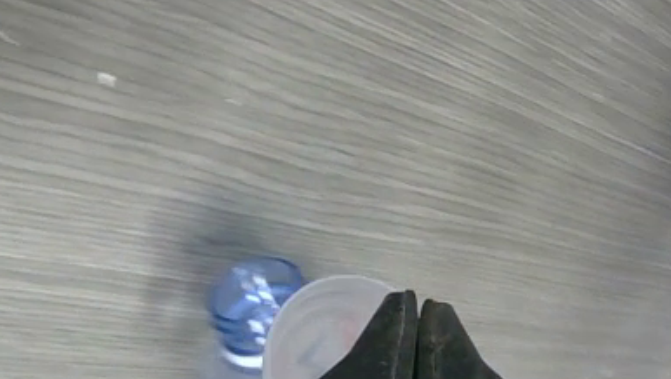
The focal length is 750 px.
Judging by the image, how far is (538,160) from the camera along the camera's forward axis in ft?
0.99

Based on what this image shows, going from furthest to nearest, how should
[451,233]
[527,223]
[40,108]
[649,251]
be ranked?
1. [649,251]
2. [527,223]
3. [451,233]
4. [40,108]

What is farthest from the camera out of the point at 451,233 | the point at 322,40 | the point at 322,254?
the point at 451,233

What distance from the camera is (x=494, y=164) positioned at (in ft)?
0.95

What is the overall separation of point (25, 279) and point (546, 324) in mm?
236

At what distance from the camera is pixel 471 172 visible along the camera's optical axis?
0.942 ft

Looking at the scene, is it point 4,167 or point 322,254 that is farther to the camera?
point 322,254

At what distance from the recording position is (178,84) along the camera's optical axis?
0.22 meters

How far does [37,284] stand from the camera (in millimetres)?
219

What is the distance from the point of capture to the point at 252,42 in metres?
0.22

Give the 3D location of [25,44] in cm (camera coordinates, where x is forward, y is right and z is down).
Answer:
(19.3, -7.4, -3.5)

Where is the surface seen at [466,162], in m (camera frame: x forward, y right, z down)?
(0.283, 0.051, -0.010)

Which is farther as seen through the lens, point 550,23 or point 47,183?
point 550,23

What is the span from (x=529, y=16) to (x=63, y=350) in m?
0.19

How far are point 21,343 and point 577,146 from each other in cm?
22.1

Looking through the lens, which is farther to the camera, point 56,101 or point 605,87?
point 605,87

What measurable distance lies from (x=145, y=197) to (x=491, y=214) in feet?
0.46

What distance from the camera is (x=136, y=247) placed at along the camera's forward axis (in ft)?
0.75

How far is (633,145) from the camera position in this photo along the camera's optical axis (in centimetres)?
33.1

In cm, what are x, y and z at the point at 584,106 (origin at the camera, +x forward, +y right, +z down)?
(30.4, 10.4, -3.4)

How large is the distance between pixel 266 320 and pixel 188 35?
0.269ft

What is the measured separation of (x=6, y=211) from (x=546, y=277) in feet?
0.75

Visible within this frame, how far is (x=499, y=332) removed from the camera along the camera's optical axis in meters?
0.34
